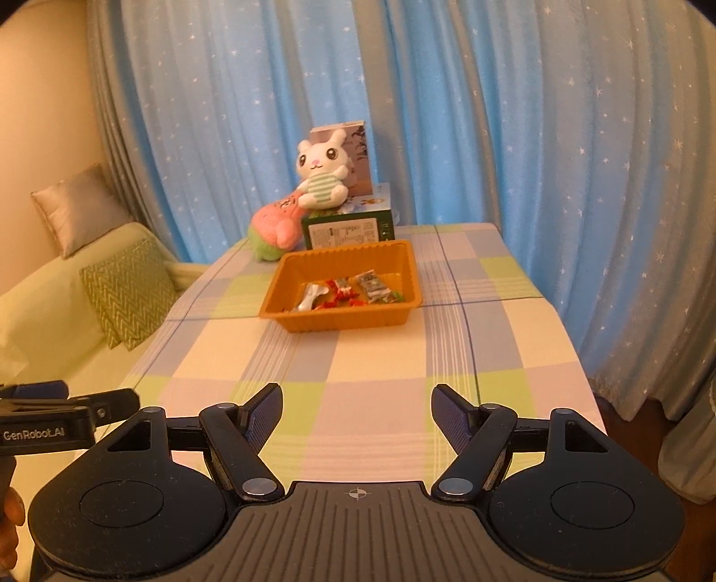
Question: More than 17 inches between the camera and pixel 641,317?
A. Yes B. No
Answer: A

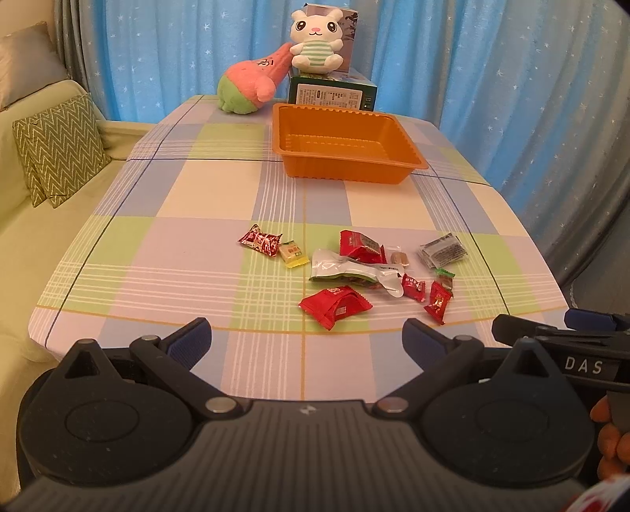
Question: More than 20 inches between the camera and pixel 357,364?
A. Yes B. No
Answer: B

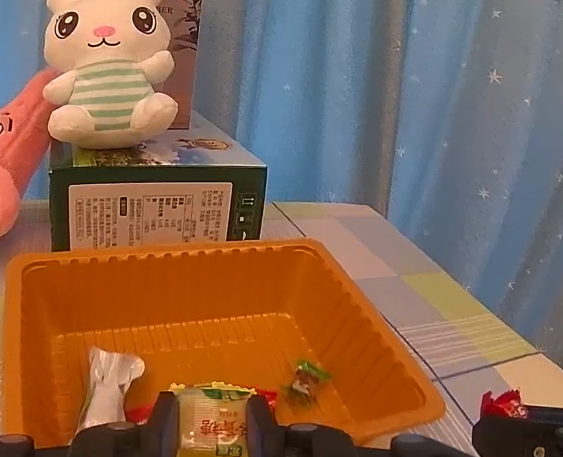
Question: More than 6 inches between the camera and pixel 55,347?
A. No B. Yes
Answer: B

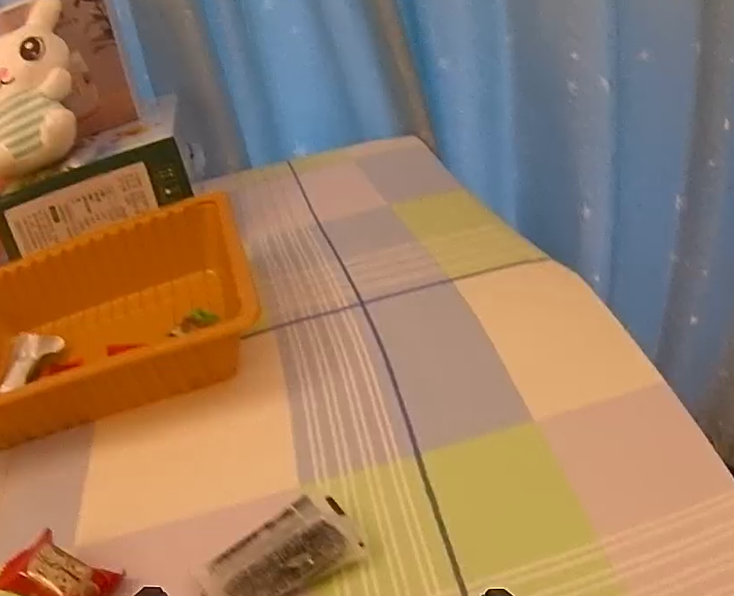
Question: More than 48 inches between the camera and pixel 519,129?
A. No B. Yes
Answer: A

